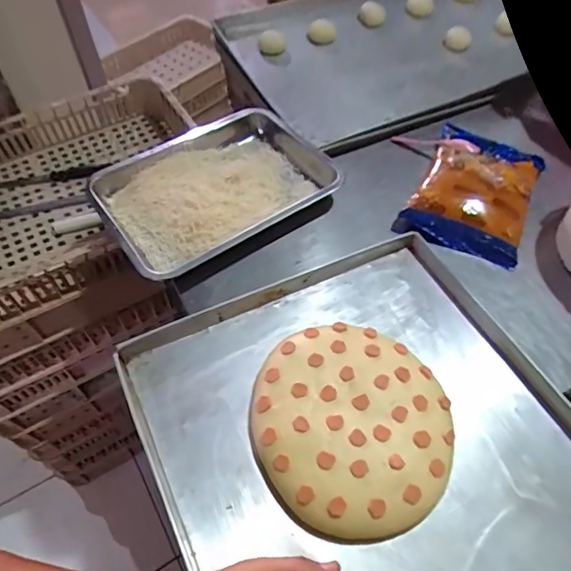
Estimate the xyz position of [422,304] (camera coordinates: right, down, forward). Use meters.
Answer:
(0.188, 0.026, 0.654)

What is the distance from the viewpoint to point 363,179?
83.1 centimetres

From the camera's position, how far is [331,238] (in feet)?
2.401

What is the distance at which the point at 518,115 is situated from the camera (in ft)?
3.060

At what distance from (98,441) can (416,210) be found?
38.48 inches

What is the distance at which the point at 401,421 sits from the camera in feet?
1.711

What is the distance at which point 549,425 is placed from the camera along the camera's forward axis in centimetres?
55.7

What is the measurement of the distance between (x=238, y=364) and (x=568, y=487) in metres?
0.397

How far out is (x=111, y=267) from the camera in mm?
828

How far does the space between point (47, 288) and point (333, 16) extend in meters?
0.852

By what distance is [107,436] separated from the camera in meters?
1.223

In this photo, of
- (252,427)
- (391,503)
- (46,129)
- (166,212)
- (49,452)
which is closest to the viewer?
(391,503)

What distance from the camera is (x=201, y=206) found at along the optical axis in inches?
29.26

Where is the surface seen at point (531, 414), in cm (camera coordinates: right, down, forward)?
(29.1, 15.3, 56.4)

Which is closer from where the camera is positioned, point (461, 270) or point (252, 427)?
point (252, 427)

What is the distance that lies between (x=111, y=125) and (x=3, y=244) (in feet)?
1.311

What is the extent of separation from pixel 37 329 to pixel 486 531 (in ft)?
2.472

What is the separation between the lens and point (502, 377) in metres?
0.592

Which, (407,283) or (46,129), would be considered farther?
(46,129)

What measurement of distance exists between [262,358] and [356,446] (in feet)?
0.539

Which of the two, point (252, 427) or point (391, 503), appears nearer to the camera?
point (391, 503)

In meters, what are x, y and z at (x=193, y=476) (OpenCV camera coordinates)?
(-0.099, 0.206, 0.512)

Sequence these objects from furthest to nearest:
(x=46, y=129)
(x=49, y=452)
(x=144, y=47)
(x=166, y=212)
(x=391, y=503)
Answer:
(x=144, y=47)
(x=49, y=452)
(x=46, y=129)
(x=166, y=212)
(x=391, y=503)
